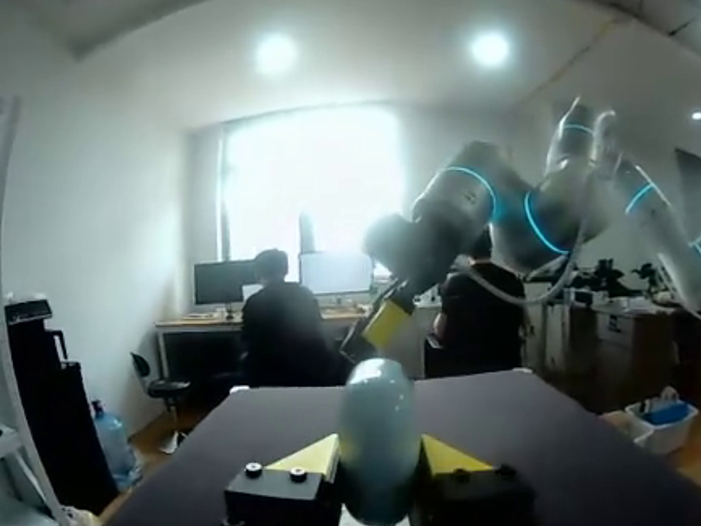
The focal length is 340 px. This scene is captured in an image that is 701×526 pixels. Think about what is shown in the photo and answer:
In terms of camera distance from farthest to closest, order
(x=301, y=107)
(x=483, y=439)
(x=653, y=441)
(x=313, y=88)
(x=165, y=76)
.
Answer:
(x=301, y=107)
(x=313, y=88)
(x=165, y=76)
(x=653, y=441)
(x=483, y=439)

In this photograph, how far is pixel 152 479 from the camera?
332 millimetres

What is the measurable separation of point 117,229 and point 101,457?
1484 mm

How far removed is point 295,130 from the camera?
2932 millimetres

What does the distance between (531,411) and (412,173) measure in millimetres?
2632

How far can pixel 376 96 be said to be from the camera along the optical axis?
2.741 meters

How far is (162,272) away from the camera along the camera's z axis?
8.133 ft

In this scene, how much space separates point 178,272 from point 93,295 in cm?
103.3

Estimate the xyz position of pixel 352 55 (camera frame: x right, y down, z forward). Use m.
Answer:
(-0.019, -1.515, 2.151)

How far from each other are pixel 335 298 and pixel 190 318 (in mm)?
1170

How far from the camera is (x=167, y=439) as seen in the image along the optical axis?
180.4 cm

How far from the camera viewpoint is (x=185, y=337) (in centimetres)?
256.9

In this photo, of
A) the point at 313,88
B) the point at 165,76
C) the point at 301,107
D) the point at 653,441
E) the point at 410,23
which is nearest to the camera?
the point at 653,441

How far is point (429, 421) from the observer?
49.4 cm

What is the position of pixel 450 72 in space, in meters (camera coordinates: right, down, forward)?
(0.749, -1.550, 2.328)

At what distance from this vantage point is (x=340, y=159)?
291.1cm

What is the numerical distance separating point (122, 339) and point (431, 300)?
2.195 m

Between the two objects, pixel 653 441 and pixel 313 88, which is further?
pixel 313 88

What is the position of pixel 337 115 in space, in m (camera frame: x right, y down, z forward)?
(-0.136, -1.349, 2.910)

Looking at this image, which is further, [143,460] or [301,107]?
[301,107]

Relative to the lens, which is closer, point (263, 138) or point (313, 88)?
point (313, 88)

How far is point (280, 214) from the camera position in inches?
115.85

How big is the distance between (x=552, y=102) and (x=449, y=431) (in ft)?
9.672
